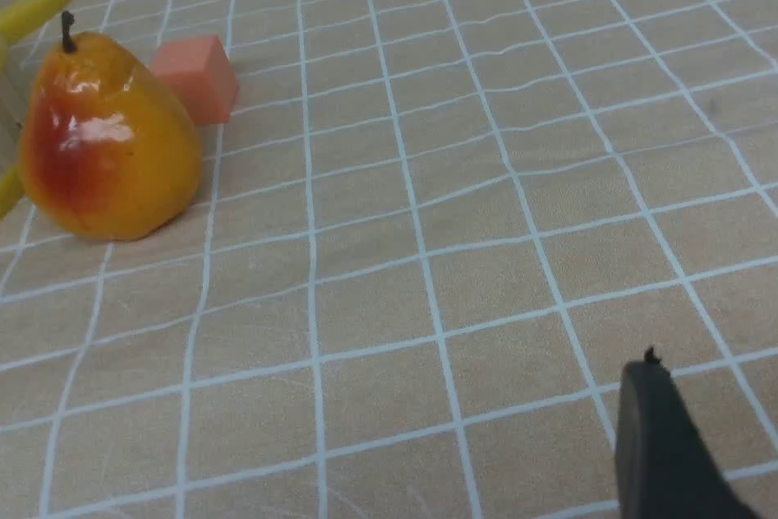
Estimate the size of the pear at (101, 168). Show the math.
Actual size ≈ 8.6 cm
Edge pixels: (75, 234), (144, 66)
Size in the image = √((144 − 75)² + (234 − 66)²) = 182 px
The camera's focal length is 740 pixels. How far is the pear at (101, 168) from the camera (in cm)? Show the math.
Distance = focal length × actual size ÷ size in the image = 740 × 8.6 ÷ 182 = 35.0 cm
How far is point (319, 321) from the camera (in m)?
0.313
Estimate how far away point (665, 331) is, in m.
0.280
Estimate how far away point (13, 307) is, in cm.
34.7
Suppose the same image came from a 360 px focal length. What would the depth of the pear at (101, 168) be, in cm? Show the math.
Distance = focal length × actual size ÷ size in the image = 360 × 8.6 ÷ 182 = 17.0 cm
